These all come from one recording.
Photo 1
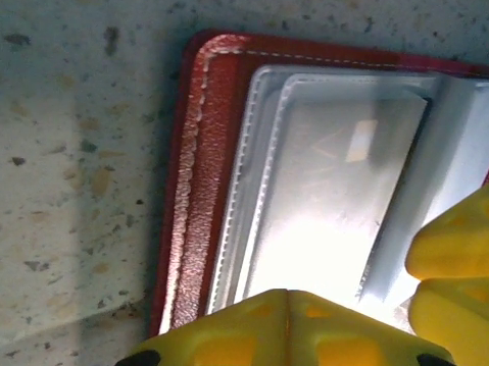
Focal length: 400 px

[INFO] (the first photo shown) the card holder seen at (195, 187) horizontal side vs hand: Left.
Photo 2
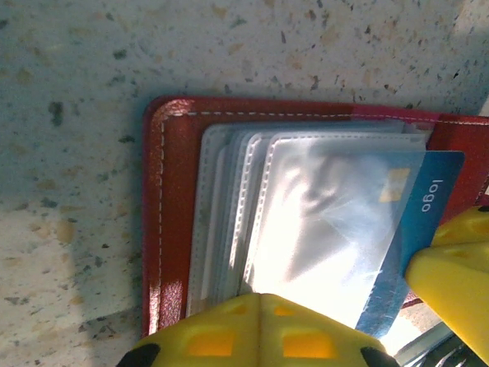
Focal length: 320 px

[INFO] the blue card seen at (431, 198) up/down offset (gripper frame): Up: 0.9 inches.
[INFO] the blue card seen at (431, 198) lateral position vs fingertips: Right: 2.3 inches.
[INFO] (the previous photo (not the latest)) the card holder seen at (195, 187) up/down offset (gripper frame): Up: 1.3 inches.
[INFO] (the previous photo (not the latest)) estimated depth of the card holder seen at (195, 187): 3.0 inches.
